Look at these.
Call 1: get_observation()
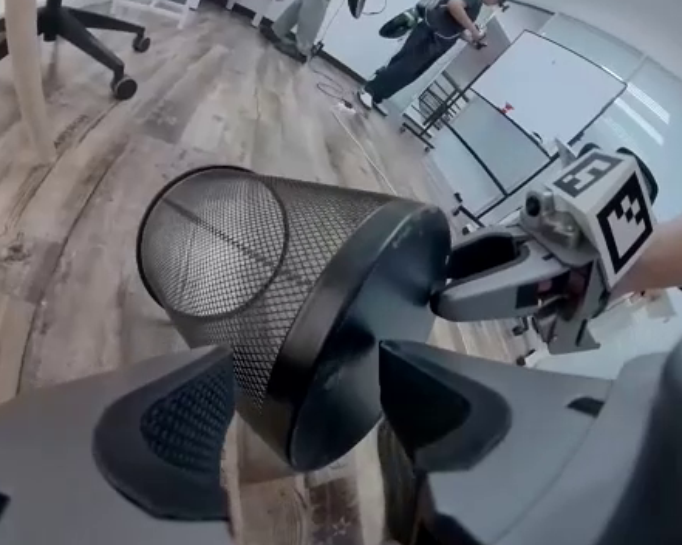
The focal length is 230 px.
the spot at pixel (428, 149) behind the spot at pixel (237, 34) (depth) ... 1437 millimetres.
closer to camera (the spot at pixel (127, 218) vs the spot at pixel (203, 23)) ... The spot at pixel (127, 218).
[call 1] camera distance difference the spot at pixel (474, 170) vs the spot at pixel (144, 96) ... 1573 millimetres.
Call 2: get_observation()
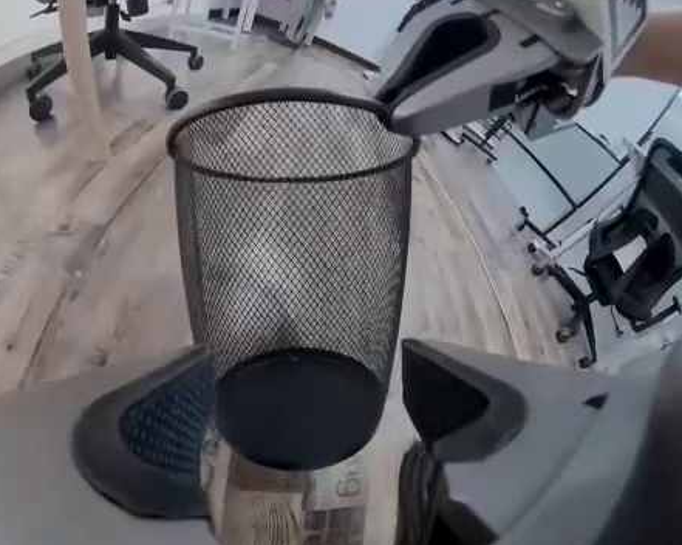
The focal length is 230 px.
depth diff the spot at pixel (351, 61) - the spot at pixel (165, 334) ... 1906 millimetres.
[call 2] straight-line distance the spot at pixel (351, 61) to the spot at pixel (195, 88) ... 2629 millimetres.
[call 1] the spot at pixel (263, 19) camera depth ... 1574 millimetres.
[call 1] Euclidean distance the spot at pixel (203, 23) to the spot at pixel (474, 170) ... 2519 millimetres.
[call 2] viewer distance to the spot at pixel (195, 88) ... 548 millimetres.
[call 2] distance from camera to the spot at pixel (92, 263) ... 237 millimetres.
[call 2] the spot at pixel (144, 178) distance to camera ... 337 millimetres.
